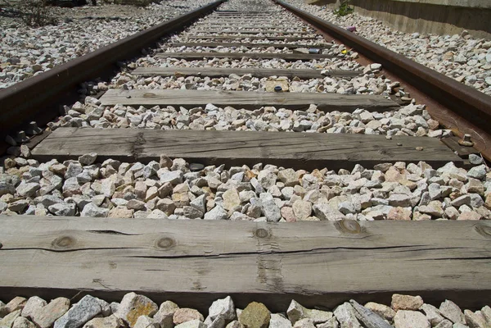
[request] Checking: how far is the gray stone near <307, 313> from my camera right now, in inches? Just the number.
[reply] 35.0
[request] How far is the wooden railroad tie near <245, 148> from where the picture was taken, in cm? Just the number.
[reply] 135.9
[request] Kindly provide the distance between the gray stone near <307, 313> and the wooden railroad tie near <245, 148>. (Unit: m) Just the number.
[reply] 0.575
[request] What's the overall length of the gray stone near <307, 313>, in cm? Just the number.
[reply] 8.0
